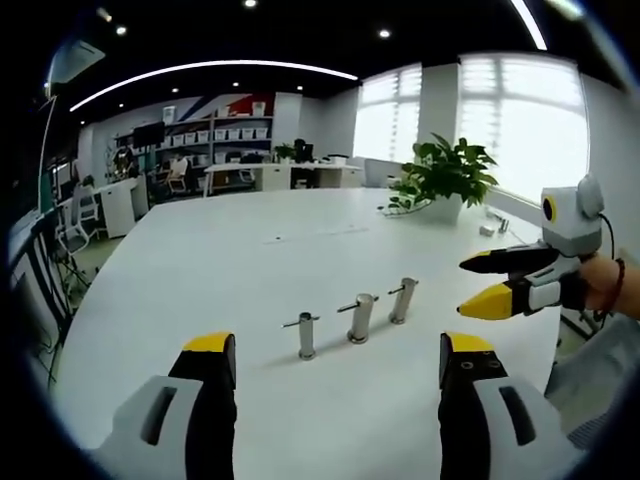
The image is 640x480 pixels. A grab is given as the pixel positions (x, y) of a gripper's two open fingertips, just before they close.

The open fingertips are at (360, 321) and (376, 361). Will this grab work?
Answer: No

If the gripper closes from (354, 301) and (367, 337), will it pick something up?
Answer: Yes

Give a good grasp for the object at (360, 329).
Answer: [[326, 335], [380, 306]]

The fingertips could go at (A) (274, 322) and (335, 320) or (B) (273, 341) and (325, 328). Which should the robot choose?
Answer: B

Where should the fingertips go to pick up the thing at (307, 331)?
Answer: [[274, 331], [330, 342]]

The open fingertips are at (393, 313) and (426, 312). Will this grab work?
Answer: No

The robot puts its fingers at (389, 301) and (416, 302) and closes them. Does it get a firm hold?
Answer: Yes

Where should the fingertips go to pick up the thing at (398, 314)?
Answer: [[386, 300], [417, 298]]

